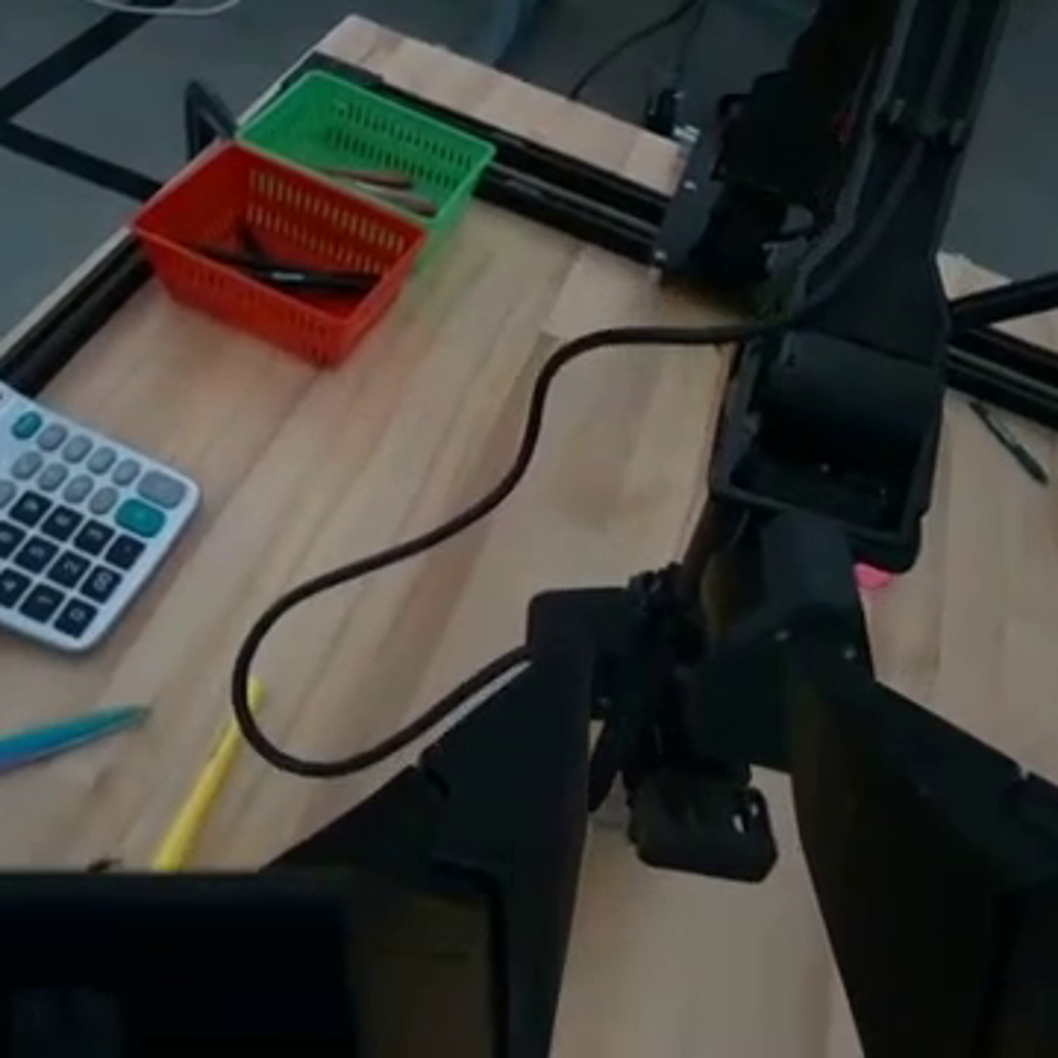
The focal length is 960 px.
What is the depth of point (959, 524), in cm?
69.3
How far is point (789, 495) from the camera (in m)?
0.351
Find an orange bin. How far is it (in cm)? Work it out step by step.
Position in the image: (242, 192)
Endpoints: (156, 195), (387, 305)
Size in the image = √((387 − 156)² + (305 − 195)²) = 256 px
True size ≈ 16.1 cm
Distance from the camera = focal length × true size ÷ size in the image = 960 × 16.1 ÷ 256 = 60.4 cm
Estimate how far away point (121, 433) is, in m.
0.551
